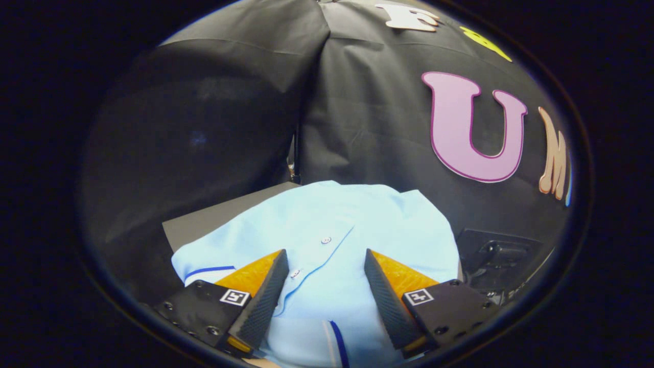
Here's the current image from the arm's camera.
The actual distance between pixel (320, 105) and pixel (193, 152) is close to 32.0 cm.
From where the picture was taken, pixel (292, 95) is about 30.3 cm away.
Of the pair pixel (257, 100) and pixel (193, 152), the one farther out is pixel (257, 100).
